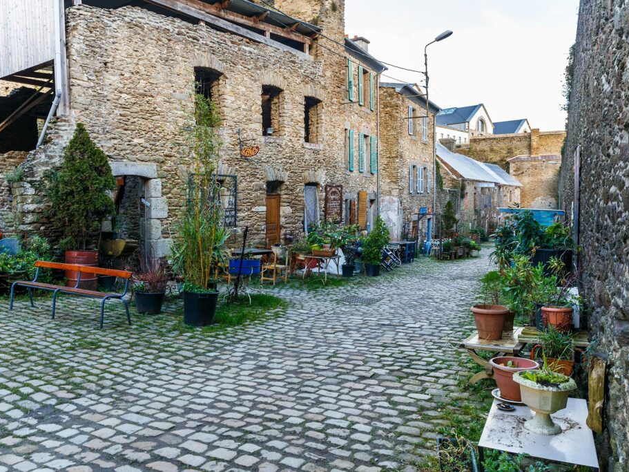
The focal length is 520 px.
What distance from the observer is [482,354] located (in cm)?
526

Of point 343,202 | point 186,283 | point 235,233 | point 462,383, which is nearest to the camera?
point 462,383

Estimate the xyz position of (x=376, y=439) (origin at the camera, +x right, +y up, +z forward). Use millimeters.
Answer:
(429, -1409, 3578)

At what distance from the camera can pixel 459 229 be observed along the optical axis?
26205mm

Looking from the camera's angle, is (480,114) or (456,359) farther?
(480,114)

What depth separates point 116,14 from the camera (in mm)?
9930

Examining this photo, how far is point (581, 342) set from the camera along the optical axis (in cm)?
423

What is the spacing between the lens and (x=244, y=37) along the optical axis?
42.2 ft

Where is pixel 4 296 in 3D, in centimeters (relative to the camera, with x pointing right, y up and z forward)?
(-503, -97, 827)

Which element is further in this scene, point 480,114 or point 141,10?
point 480,114

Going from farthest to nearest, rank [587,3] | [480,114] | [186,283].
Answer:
[480,114]
[186,283]
[587,3]

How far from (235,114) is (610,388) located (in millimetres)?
10746

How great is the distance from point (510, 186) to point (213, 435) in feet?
111

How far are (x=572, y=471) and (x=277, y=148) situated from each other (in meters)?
11.5

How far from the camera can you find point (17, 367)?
4.96m

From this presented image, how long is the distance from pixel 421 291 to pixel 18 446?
26.5ft

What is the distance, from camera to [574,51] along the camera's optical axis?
10241 mm

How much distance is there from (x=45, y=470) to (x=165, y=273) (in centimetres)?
484

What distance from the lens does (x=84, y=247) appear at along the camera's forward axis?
9.32m

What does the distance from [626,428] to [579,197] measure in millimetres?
4517

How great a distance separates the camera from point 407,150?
21.3 meters

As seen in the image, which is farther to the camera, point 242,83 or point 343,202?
point 343,202

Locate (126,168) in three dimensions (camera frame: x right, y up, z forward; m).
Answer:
(-3.72, 1.33, 10.14)
